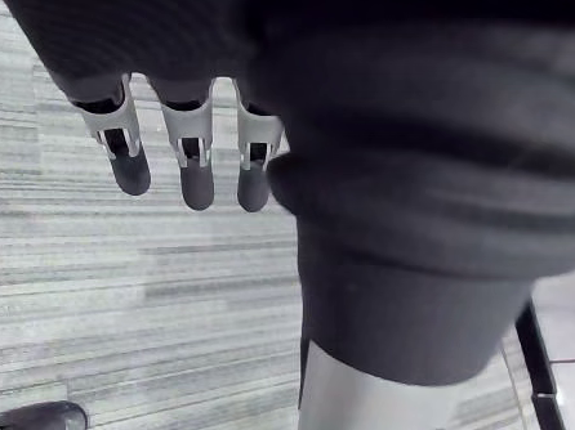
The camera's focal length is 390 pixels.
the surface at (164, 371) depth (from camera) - 593 mm
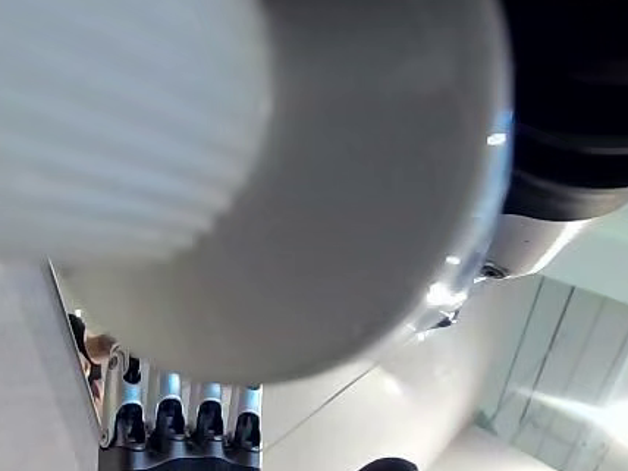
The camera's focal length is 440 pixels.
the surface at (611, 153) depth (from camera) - 80 mm
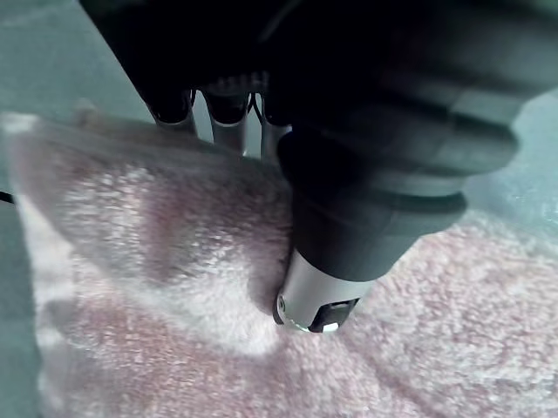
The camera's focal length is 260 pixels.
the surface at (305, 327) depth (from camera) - 88 mm
